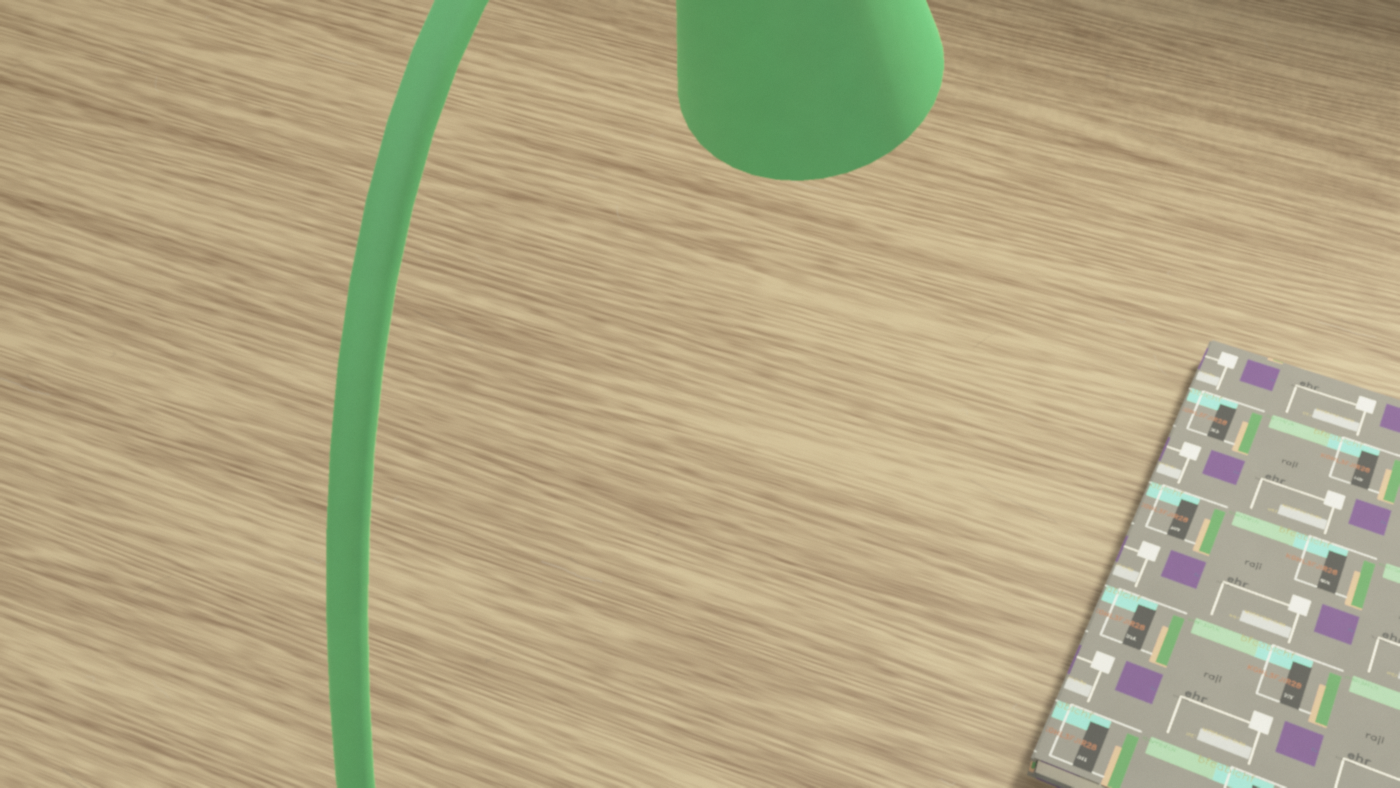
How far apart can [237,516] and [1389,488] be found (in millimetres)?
478

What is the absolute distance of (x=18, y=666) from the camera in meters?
0.706

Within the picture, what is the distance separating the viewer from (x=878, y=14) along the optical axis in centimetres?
44.8

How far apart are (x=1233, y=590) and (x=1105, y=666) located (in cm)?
6.7

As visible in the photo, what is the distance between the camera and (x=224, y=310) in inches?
33.31

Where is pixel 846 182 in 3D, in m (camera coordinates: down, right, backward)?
(-0.106, 0.073, -0.914)

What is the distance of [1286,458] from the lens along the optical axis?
77.0 cm

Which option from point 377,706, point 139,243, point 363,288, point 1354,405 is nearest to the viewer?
point 363,288

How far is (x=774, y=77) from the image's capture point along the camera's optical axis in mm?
453

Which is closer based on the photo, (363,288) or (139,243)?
(363,288)

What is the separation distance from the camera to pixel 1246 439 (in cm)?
77.8

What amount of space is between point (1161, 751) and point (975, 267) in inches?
11.04

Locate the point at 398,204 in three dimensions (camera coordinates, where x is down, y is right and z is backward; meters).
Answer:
(-0.038, -0.060, -0.365)

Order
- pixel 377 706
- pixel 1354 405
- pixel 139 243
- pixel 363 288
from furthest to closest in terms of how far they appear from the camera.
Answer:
pixel 139 243 > pixel 1354 405 > pixel 377 706 > pixel 363 288

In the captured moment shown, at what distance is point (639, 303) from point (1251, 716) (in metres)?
0.332

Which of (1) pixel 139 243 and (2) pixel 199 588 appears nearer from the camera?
(2) pixel 199 588

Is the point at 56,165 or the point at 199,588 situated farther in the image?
the point at 56,165

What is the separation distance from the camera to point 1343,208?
0.904 m

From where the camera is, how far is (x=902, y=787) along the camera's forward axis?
67.2 cm

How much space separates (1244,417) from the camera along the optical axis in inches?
30.97

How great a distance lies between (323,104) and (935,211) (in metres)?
0.323

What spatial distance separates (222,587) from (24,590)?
0.258 feet

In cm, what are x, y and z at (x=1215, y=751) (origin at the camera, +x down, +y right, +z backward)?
(13.1, 18.8, -66.9)
